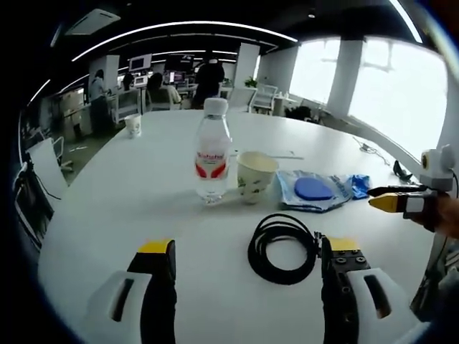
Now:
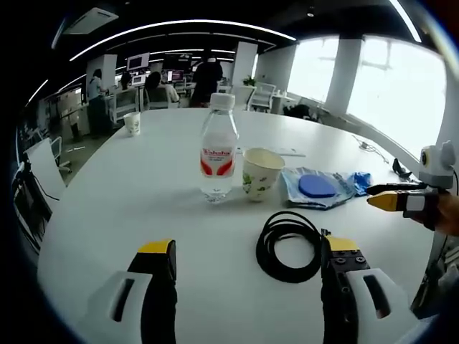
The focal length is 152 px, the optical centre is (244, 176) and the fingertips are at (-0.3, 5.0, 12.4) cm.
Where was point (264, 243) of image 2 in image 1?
[256, 245]
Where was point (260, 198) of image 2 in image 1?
[255, 200]
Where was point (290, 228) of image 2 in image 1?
[283, 230]
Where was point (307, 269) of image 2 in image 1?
[299, 271]
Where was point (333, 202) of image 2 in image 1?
[330, 205]
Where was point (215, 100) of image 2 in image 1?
[208, 105]
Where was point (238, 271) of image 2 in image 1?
[231, 272]
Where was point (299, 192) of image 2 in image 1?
[294, 195]
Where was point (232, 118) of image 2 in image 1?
[225, 123]
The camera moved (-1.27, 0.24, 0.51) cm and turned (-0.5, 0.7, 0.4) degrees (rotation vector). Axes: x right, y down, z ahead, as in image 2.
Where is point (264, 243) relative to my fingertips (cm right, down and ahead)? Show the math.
In image 1: (256, 245)
Lens distortion: small
Without the rotation = (256, 245) rotated by (0.5, -0.7, -0.4) degrees = (255, 243)
Parallax in x = 255 - 264 = -9 px, too small to triangulate
Depth ~ 20.4 cm
Right of the camera ~ 3.0 cm
Down from the camera ~ 9.7 cm
Offset = (right, down, depth) - fingertips = (3.0, 9.7, 20.4) - (-0.3, 5.0, 12.4) = (3.3, 4.7, 8.0) cm
If I closed now, would that point be between the fingertips? no
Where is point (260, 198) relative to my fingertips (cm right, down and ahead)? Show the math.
In image 1: (255, 200)
Lens distortion: small
Without the rotation = (255, 200) rotated by (0.5, -0.7, -0.4) degrees = (253, 199)
Parallax in x = 253 - 260 = -7 px, too small to triangulate
Depth ~ 27.5 cm
Right of the camera ~ 3.0 cm
Down from the camera ~ 4.1 cm
Offset = (right, down, depth) - fingertips = (3.0, 4.1, 27.5) - (-0.3, 5.0, 12.4) = (3.3, -0.9, 15.1) cm
If I closed now, would that point be between the fingertips? no
